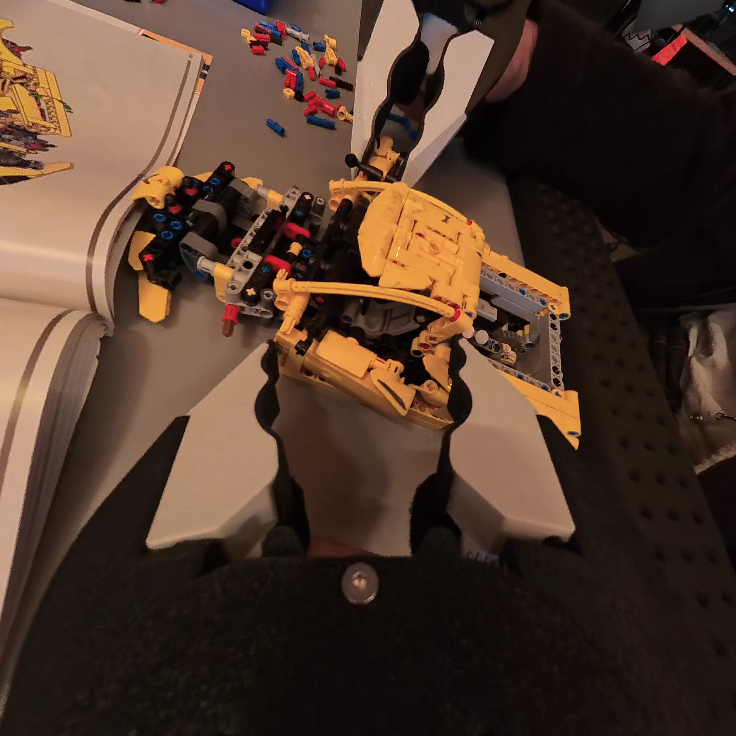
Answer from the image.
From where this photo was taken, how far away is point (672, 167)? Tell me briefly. Depth: 11.2 inches.
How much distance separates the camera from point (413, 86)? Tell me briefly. 8.6 inches or so.
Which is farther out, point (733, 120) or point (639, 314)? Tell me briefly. Point (639, 314) lies farther out.
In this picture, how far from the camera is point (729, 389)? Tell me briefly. I'd estimate 12.5 inches.
